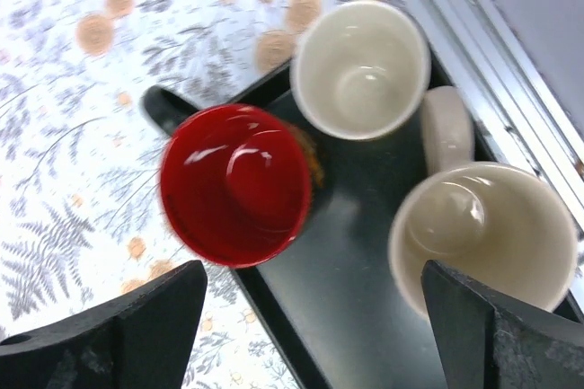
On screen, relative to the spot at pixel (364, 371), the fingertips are higher.
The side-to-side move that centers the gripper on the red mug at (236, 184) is 71 millimeters to the left.
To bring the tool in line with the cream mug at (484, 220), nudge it right.
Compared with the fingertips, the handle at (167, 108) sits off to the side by 100 millimeters to the left.
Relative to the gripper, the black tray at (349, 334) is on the right.
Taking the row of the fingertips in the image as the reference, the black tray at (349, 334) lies below it.
